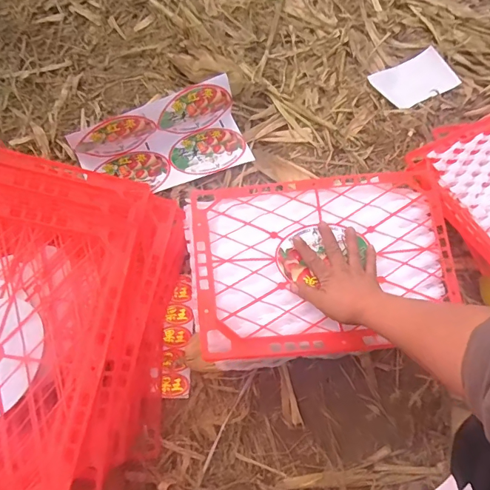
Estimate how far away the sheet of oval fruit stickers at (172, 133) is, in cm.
84.4
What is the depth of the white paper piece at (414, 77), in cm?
98.0
